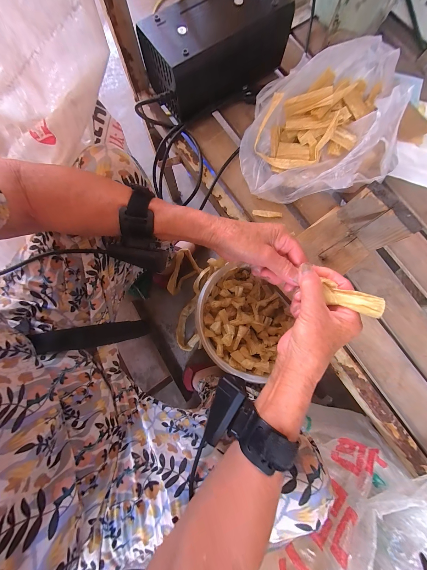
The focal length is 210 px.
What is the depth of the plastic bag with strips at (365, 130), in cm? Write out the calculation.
Opposite edges: (241, 138), (397, 138)
True size ≈ 23.9 cm
Size in pixels = 397 - 241 = 156 px
Depth = focal length * true size / size in pixels = 210 * 23.9 / 156 = 32.2 cm
